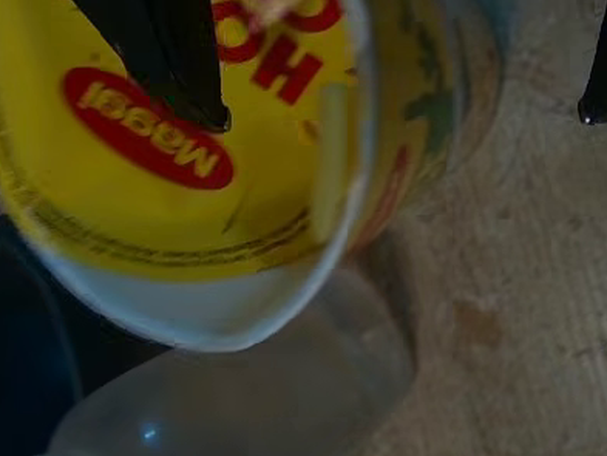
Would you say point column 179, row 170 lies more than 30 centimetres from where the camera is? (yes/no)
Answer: no
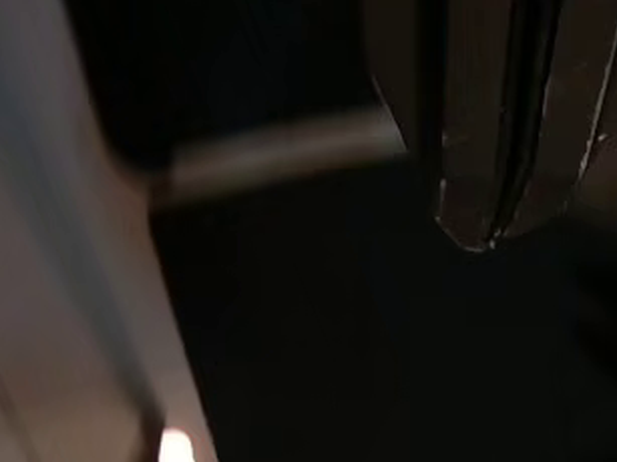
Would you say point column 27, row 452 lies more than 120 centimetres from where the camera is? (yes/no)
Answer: no
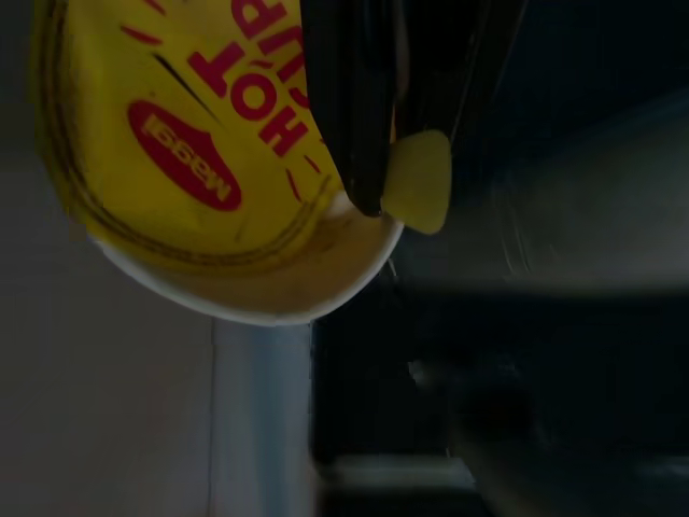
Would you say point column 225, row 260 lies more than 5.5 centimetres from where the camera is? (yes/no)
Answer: yes
